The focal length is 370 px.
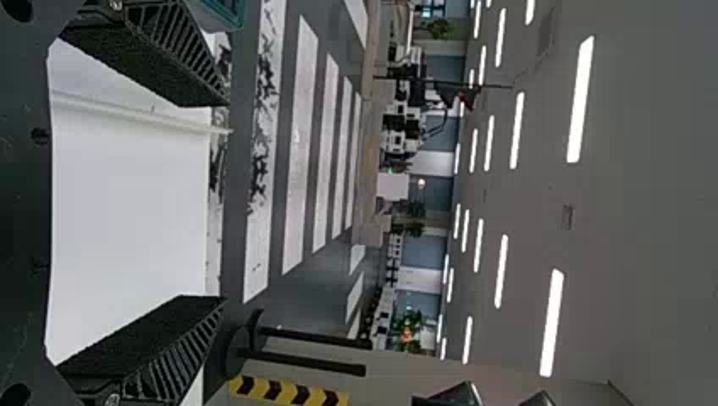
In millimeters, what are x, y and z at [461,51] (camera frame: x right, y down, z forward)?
(3943, -5793, 14110)

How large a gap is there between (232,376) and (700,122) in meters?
3.28

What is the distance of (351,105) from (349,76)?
1.430 feet

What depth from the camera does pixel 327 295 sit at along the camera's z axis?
16.932ft

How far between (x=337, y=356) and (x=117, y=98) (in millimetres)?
2990

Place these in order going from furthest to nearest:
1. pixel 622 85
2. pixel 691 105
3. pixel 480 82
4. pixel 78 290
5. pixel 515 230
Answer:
pixel 480 82
pixel 515 230
pixel 622 85
pixel 691 105
pixel 78 290

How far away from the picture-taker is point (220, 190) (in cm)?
210.6

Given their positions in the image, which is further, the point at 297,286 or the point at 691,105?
the point at 297,286

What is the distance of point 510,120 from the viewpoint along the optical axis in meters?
6.72

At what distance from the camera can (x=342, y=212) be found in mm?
5681

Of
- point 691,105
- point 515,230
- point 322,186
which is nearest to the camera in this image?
point 691,105

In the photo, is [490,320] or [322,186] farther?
[490,320]

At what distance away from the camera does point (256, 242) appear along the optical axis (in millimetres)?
2659

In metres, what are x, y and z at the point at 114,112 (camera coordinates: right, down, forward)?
(-0.271, -0.098, 0.402)

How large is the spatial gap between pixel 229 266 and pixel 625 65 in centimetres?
346.9

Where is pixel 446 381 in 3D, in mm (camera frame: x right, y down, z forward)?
(636, 1321, 2671)

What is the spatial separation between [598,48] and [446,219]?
11.21 metres

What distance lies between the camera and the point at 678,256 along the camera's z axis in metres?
2.21

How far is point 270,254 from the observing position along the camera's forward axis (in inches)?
114.98

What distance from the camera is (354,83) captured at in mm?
5639

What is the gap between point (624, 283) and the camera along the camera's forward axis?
2729 millimetres

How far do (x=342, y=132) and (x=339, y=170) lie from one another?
526mm

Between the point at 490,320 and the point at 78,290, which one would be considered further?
the point at 490,320
